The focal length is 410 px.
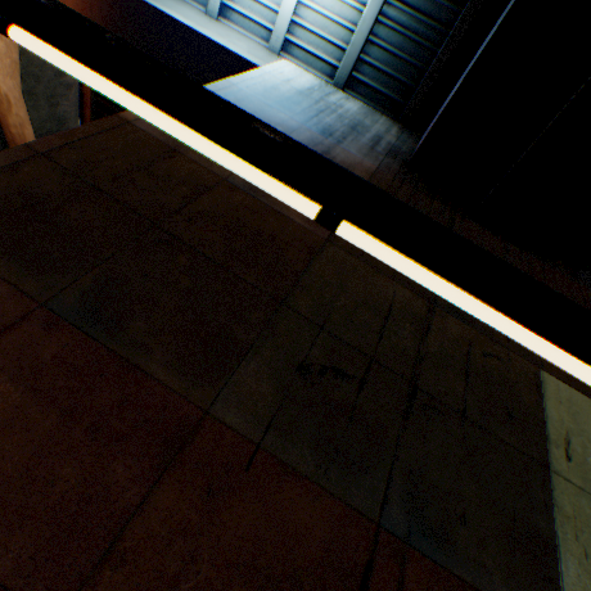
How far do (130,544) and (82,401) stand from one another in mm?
979

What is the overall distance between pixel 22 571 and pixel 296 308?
299 centimetres

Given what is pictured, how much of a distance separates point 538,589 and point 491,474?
2.83 ft

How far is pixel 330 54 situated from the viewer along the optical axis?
33.5ft

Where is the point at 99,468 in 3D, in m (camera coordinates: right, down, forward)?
(-1.23, 1.08, 2.37)

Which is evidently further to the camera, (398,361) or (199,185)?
(199,185)

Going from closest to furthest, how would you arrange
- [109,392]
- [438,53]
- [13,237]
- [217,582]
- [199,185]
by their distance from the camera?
[217,582] → [109,392] → [13,237] → [199,185] → [438,53]

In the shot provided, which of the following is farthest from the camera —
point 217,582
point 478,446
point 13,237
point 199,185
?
point 199,185

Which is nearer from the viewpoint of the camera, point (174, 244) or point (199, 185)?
point (174, 244)

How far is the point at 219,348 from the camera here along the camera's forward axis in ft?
11.2

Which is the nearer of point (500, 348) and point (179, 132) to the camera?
point (179, 132)

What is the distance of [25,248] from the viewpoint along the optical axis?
3301mm

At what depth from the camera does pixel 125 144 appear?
501 centimetres

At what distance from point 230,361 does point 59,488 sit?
156 cm

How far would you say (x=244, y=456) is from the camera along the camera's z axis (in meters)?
2.84

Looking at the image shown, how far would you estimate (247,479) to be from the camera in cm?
273

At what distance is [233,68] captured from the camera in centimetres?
946

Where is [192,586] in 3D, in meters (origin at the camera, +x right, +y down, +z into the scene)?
(-0.59, 1.66, 2.16)

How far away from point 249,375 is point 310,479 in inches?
37.0

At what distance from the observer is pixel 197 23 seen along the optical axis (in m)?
9.62

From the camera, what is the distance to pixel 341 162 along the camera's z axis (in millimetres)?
7237

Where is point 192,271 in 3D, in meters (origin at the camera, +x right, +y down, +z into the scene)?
(-1.02, -0.22, 3.94)

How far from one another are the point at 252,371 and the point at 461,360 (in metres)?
2.55
